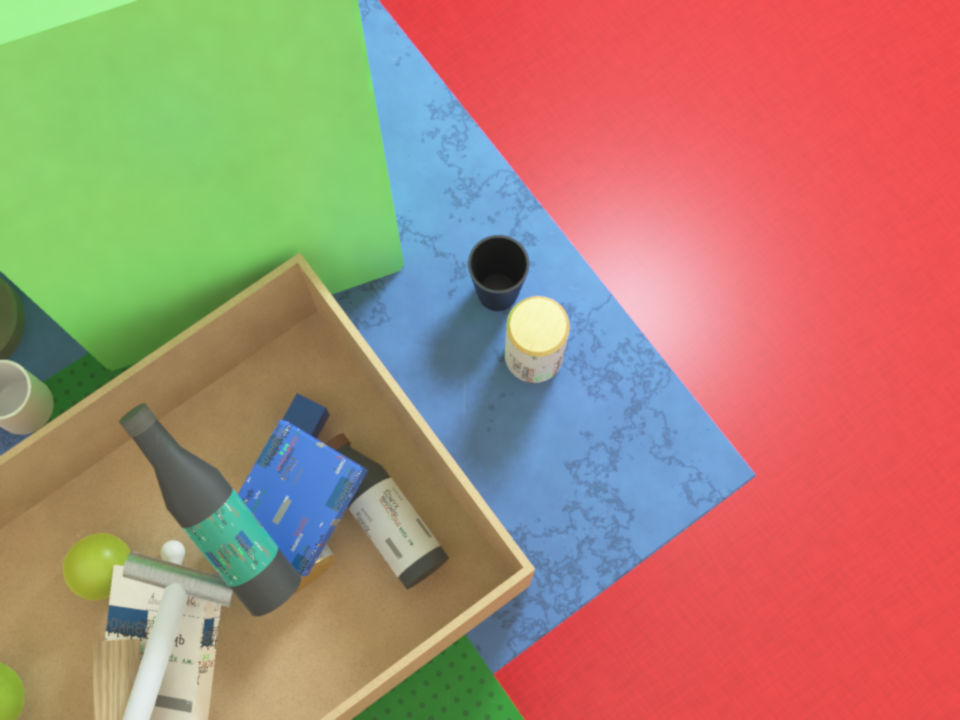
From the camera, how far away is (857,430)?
210.2 centimetres

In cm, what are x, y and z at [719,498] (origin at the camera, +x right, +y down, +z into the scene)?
(26.4, 15.2, 147.0)

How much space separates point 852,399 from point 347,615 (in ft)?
3.35

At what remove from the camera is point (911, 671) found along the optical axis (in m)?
2.01

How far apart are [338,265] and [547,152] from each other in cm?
85.5

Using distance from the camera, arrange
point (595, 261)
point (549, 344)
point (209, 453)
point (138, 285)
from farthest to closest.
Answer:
point (595, 261) → point (209, 453) → point (549, 344) → point (138, 285)

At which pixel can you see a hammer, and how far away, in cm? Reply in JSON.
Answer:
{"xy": [166, 619], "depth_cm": 130.1}

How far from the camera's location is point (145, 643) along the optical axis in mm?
1354

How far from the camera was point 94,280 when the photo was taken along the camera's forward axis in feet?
4.12

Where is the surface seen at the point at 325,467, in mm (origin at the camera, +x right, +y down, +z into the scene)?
(-157, 109, 1358)

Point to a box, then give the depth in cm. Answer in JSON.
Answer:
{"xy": [300, 493], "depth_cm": 136.0}

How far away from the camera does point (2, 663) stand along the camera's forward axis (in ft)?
4.54

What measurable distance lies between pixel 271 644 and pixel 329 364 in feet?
1.03

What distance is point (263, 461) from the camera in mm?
1370

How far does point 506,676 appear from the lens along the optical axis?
2.01 meters

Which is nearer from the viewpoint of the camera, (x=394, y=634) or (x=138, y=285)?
(x=138, y=285)

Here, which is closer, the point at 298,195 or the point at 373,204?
the point at 298,195

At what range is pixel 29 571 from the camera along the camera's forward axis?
144.8 cm

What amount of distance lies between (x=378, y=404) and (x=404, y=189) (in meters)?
0.26
